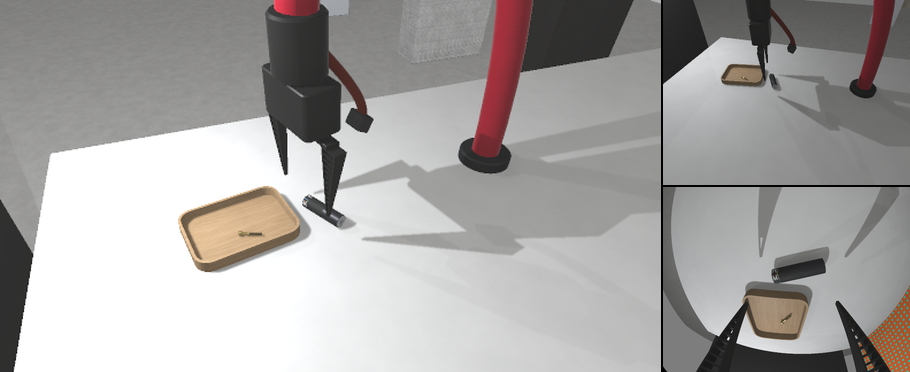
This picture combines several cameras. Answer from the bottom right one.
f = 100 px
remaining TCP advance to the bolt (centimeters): 4
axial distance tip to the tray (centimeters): 4
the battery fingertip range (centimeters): 4
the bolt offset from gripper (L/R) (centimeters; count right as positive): -1
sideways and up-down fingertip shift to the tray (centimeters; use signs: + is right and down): -3, 7
